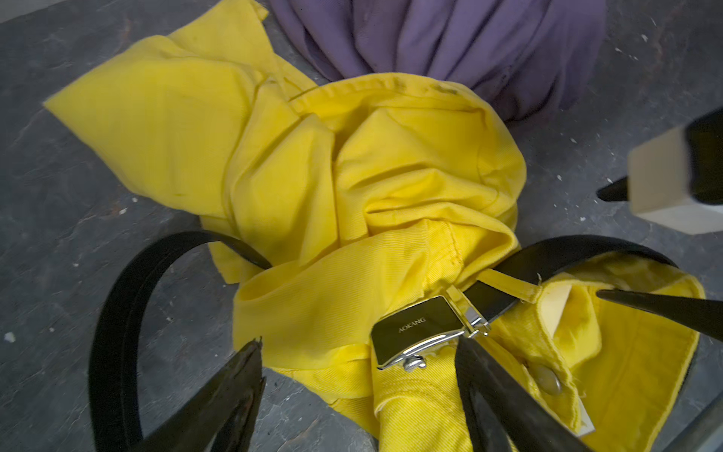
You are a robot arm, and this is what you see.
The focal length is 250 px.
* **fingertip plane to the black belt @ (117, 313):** 10.1 centimetres
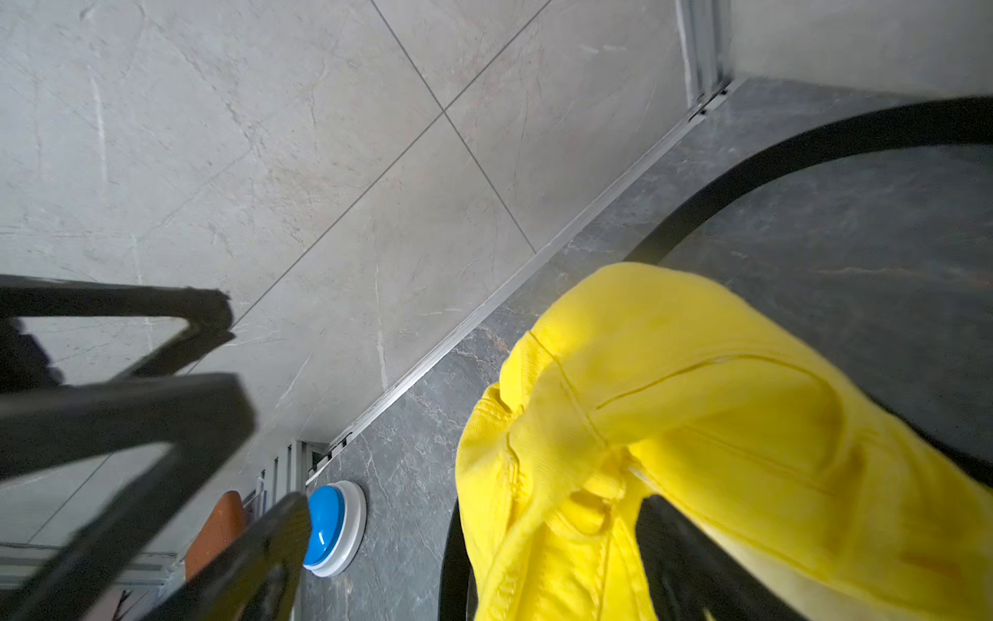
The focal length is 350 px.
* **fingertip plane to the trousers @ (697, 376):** 5.8 centimetres
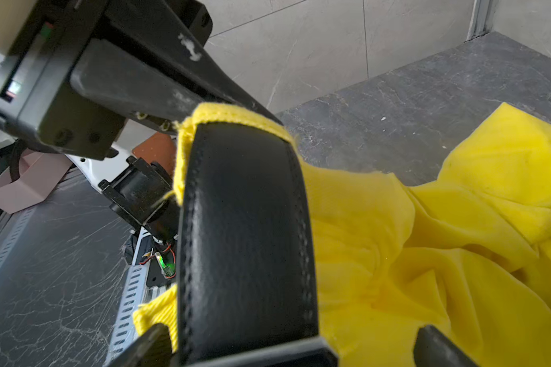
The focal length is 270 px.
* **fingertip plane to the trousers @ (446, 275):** 13.1 centimetres
